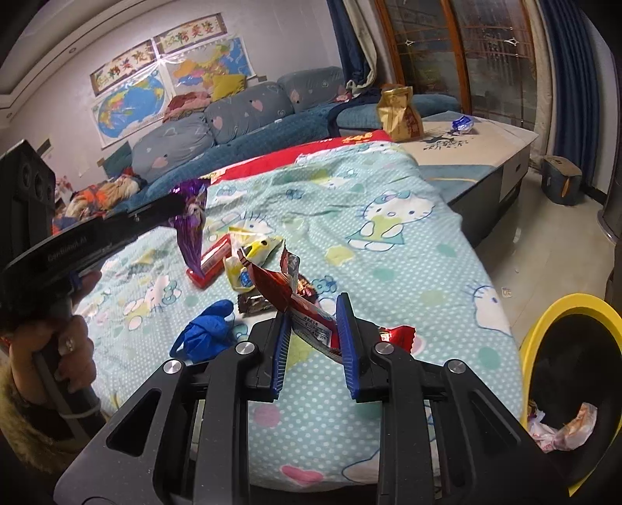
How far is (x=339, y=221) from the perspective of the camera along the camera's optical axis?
32.1 cm

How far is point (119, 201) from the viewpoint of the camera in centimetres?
162.8

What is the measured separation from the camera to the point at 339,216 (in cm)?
32.6

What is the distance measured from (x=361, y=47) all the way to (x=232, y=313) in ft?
9.197

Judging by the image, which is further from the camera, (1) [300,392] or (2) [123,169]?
(2) [123,169]

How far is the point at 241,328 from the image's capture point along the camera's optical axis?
22.1 centimetres

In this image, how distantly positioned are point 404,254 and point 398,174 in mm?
166

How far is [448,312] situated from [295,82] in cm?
300.7

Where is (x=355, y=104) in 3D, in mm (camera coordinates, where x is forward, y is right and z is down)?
(1864, 407, -1296)

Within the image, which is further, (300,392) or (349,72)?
(349,72)

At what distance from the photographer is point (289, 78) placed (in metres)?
2.377

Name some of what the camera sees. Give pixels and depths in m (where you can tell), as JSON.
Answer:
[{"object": "blue wrapper", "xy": [463, 124], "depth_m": 0.860}, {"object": "yellow wrapper", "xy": [253, 249], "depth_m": 0.284}, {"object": "gold bag", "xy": [400, 113], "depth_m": 0.834}, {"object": "dark wrapper", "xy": [257, 303], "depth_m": 0.226}, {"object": "yellow-rimmed black bin", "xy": [564, 311]}, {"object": "blue glove", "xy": [210, 326], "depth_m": 0.197}]

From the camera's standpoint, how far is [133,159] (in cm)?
192.8

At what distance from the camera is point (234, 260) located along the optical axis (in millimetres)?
250

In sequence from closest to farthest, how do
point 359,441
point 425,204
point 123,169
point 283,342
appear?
point 283,342 < point 359,441 < point 425,204 < point 123,169

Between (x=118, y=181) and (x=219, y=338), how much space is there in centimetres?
239.1

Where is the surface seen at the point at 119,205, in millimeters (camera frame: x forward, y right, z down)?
(1573, -1663, -368)
